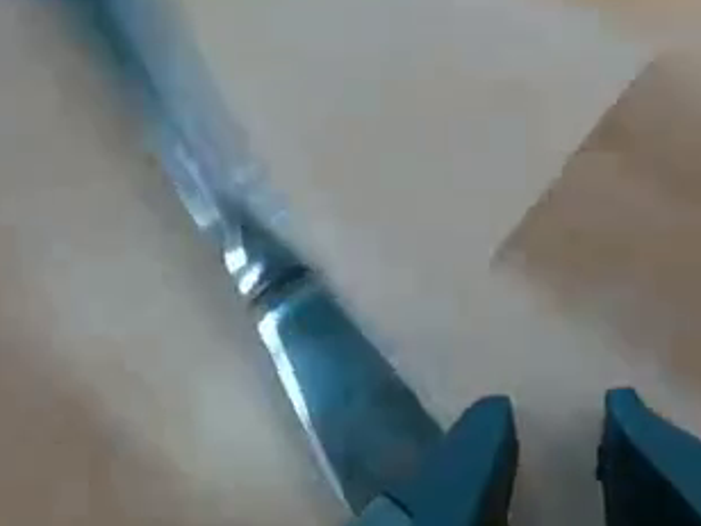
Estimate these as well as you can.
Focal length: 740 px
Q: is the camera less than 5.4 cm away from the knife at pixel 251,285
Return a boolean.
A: False
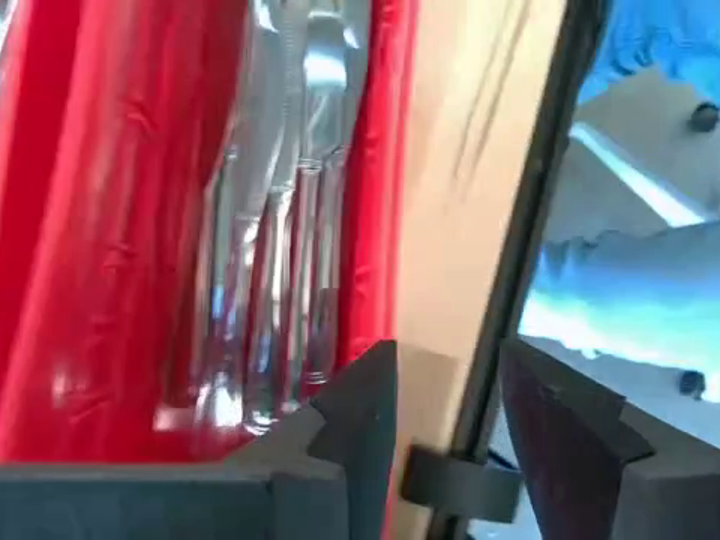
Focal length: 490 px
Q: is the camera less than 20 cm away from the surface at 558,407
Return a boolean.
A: True
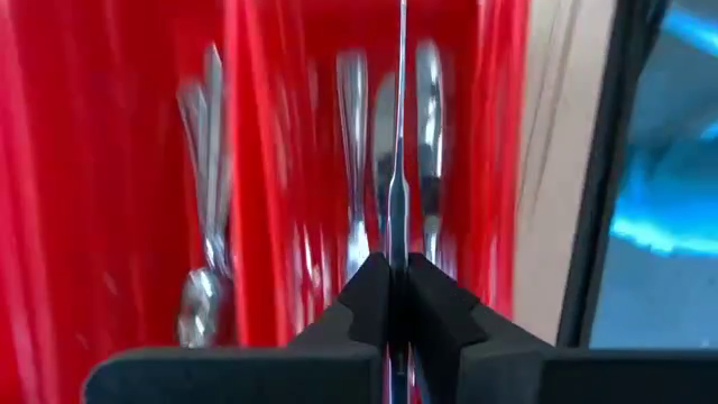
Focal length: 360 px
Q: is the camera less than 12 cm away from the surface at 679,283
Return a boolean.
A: False
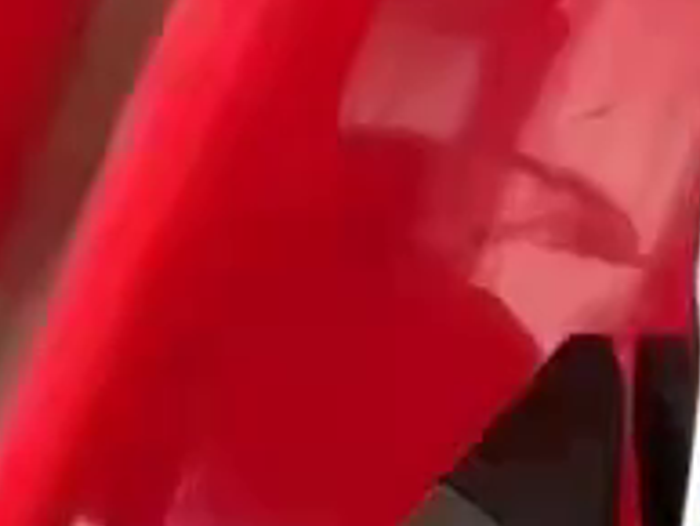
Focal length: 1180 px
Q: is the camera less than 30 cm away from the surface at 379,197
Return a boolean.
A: True
